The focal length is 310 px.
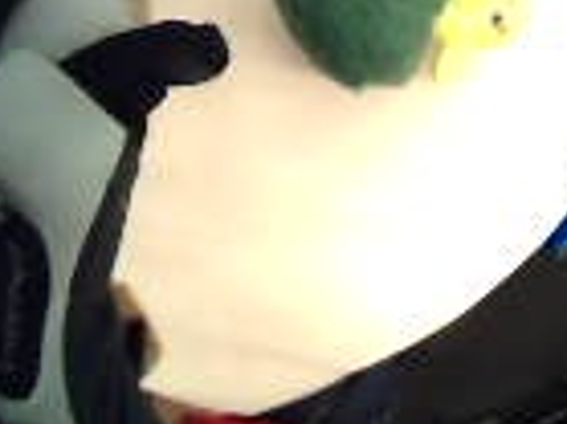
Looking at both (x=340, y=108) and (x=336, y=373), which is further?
(x=336, y=373)

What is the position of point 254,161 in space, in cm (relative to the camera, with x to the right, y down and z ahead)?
(-1.8, -3.1, 20.2)

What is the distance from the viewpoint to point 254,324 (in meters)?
0.243

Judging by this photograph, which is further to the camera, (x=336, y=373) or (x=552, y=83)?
(x=336, y=373)

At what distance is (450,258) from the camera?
0.707 ft

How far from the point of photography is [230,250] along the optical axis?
0.223 meters

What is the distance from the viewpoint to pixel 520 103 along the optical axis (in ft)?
0.574

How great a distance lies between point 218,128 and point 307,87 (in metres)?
0.060

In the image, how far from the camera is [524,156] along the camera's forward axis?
0.189m

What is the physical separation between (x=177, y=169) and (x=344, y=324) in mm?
157

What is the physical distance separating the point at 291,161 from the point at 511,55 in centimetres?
18.1

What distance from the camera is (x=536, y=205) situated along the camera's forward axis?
0.202 metres

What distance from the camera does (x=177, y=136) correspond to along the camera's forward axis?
7.80 inches

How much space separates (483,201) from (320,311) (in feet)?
0.489

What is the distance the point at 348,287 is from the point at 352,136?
4.25 inches

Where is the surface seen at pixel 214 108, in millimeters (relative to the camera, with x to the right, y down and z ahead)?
(-45, -59, 191)

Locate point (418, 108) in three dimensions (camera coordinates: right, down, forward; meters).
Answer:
(0.085, -0.068, 0.183)

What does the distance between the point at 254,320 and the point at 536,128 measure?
267 mm

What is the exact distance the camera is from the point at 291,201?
20.9 cm

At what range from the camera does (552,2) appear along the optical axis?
0.139 m
